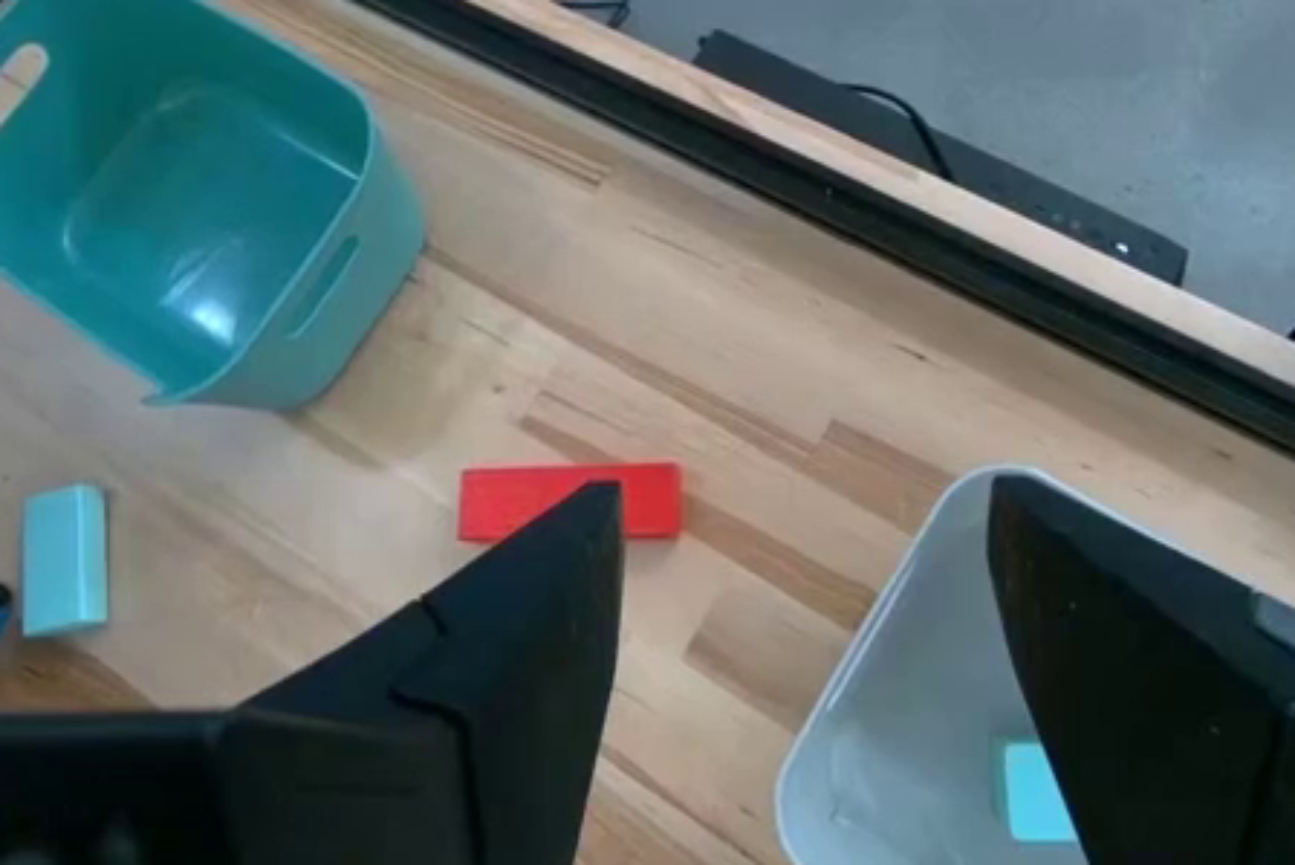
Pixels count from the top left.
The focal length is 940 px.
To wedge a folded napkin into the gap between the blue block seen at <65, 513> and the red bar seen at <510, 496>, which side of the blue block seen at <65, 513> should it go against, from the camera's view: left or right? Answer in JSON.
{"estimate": "right"}
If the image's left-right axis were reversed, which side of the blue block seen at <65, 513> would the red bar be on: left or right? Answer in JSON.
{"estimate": "left"}
